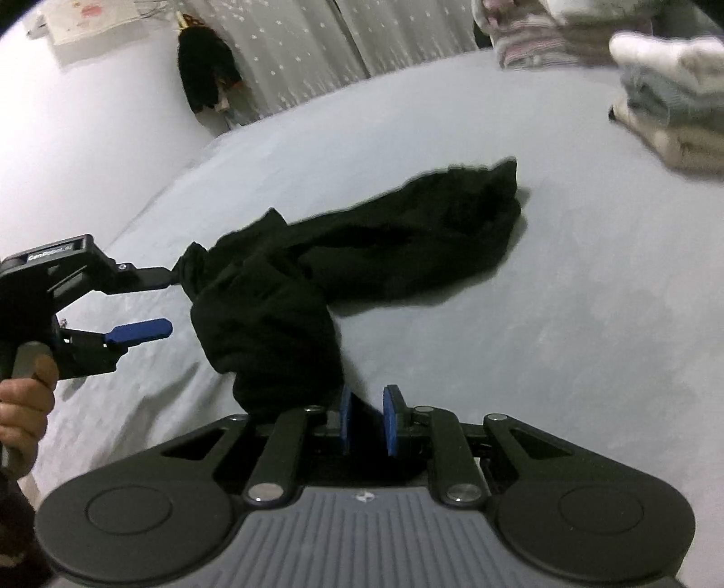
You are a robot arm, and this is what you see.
Q1. i need the depth for point (571, 318)
A1. about 17.6 cm

Q2. Which one is farther, camera-wise: point (470, 333) or point (289, 86)?
A2. point (289, 86)

Q3. Camera distance of point (500, 391)?
A3. about 16.7 cm

Q4. Find the depth of point (555, 424).
A4. about 14.0 cm

Q5. Estimate depth: point (538, 164).
A5. about 30.7 cm

Q6. how far is point (289, 86) from point (555, 424) in real life
A6. about 278.5 cm

Q7. Please report the distance between the lens and point (465, 299).
A7. about 22.4 cm

Q8. Measure point (465, 299) to point (571, 318), straight line.
A8. about 7.5 cm

